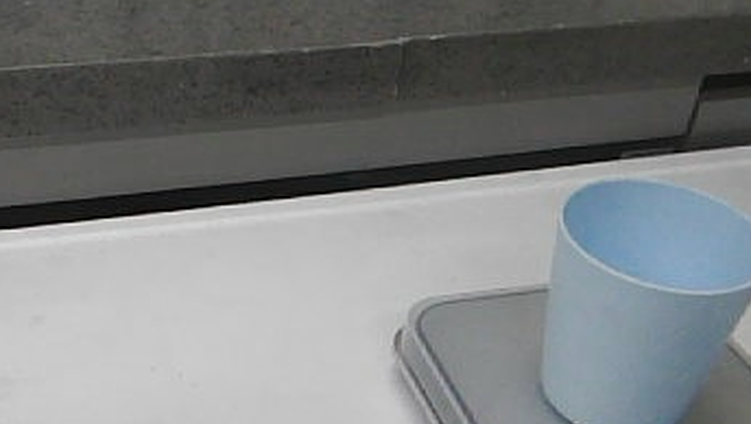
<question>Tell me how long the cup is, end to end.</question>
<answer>0.101 m</answer>
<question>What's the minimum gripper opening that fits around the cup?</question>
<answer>0.066 m</answer>
